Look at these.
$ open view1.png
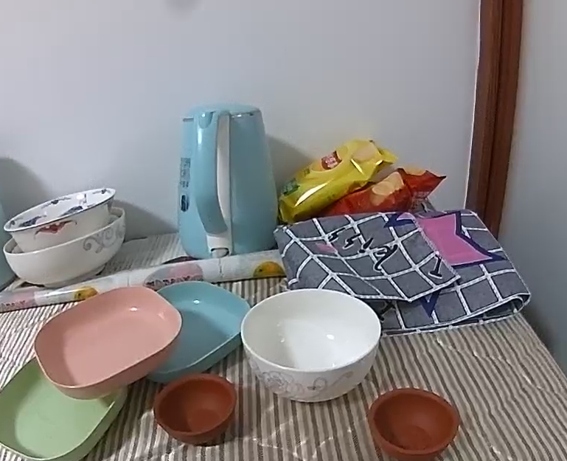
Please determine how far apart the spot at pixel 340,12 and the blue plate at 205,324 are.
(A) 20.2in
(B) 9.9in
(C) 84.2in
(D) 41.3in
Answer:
(A) 20.2in
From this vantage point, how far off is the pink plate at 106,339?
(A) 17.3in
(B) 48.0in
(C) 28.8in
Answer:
(A) 17.3in
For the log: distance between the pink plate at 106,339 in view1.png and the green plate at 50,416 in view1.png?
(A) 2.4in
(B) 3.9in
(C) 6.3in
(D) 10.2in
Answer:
(B) 3.9in
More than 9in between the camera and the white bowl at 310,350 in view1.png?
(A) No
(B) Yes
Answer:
(B) Yes
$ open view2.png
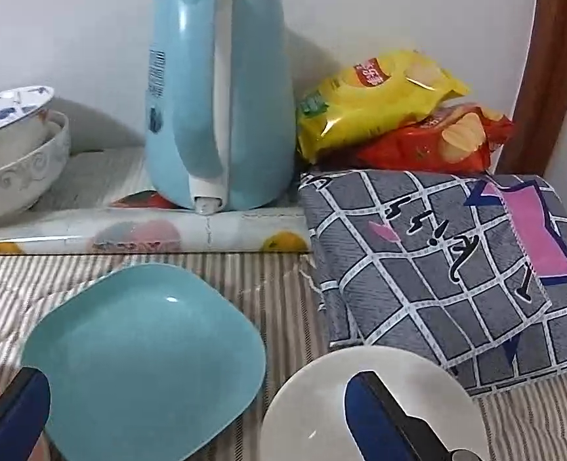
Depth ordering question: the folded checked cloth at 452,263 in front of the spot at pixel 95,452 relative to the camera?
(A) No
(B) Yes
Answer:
(A) No
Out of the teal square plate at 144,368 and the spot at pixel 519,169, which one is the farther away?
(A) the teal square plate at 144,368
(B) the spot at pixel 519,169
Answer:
(B) the spot at pixel 519,169
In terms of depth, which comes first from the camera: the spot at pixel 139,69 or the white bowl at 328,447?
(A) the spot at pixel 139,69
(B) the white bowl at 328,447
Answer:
(B) the white bowl at 328,447
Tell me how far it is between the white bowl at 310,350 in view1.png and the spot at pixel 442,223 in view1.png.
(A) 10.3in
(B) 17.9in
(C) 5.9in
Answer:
(A) 10.3in
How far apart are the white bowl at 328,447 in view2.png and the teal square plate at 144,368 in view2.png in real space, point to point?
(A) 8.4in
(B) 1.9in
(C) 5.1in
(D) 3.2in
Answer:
(C) 5.1in
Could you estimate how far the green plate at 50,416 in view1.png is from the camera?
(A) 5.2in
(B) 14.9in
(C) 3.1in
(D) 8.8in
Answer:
(B) 14.9in
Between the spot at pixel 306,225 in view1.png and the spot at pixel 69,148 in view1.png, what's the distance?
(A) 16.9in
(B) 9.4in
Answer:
(A) 16.9in
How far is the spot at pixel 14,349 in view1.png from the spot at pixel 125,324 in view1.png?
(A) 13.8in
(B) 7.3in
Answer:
(B) 7.3in
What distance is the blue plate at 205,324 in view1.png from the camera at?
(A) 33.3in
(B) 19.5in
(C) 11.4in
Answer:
(B) 19.5in
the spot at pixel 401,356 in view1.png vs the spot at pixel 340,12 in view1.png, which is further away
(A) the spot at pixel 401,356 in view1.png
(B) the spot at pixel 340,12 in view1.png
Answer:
(B) the spot at pixel 340,12 in view1.png
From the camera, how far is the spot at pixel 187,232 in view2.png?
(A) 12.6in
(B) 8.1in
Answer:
(A) 12.6in
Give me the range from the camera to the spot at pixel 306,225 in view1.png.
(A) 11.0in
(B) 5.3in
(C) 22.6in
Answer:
(C) 22.6in
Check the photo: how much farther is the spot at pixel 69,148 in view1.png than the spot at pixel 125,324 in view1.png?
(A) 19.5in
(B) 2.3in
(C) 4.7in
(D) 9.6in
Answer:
(D) 9.6in
